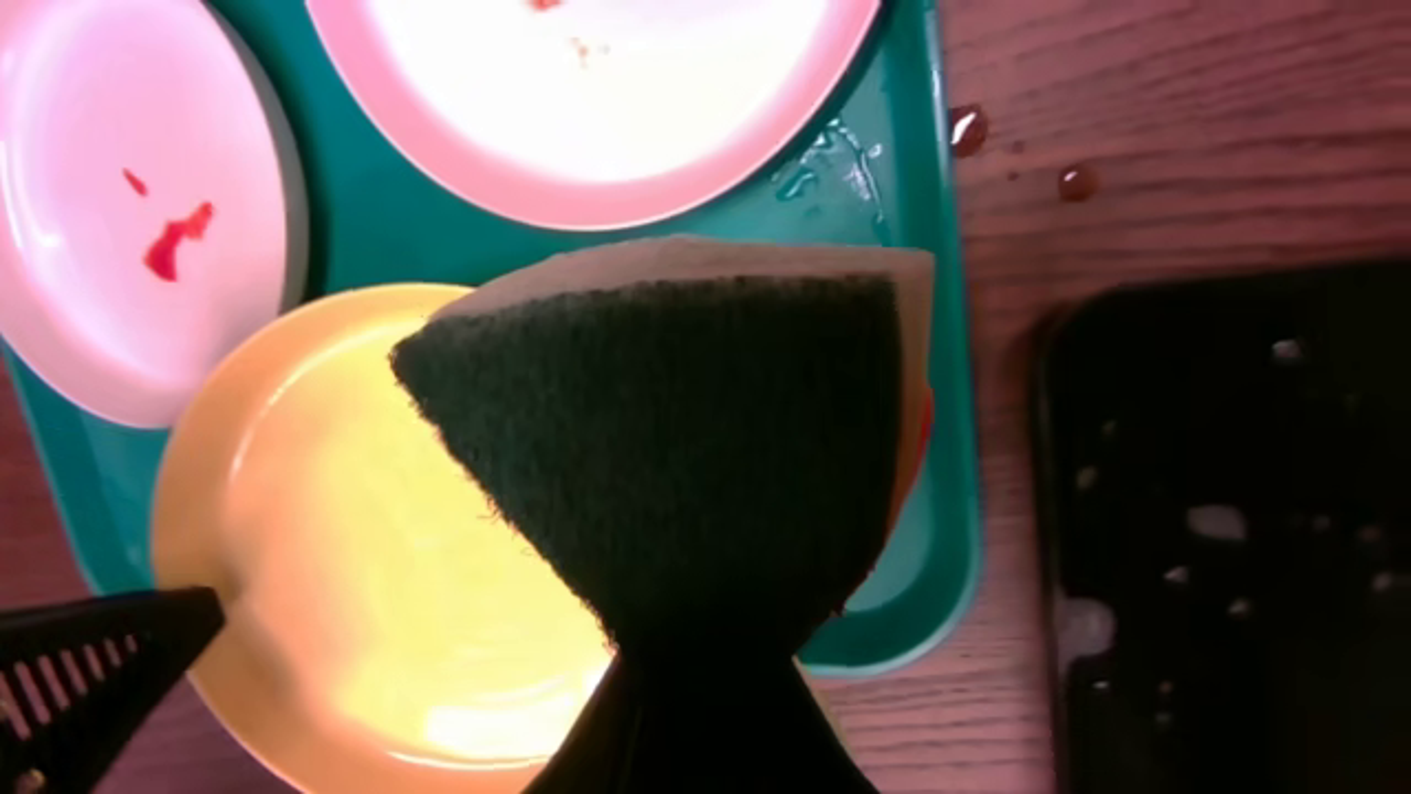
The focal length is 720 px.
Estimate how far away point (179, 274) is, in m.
0.30
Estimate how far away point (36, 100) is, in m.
0.29
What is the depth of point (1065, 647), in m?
0.22
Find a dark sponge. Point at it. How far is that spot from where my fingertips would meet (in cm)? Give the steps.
Where the fingertips would meet: at (697, 656), depth ≈ 9.5 cm
Dark sponge: at (664, 415), depth ≈ 6.0 cm
Ahead = object depth - fingertip depth = 6.0 - 9.5 = -3.5 cm
Right of the fingertips ≈ -0.3 cm
Down from the fingertips ≈ -3.3 cm
Total distance = √(ahead² + right² + down²) = √((-3.5)² + (-0.3)² + (-3.3)²) = 4.8 cm
